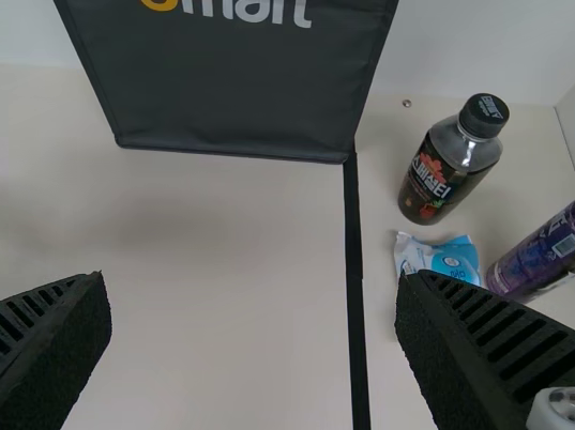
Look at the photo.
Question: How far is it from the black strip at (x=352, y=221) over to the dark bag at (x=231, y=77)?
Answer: Roughly 21.0 cm

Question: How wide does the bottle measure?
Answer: Roughly 6.9 cm

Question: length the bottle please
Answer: Roughly 16.3 cm

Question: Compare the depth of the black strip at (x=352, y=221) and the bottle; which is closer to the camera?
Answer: The bottle

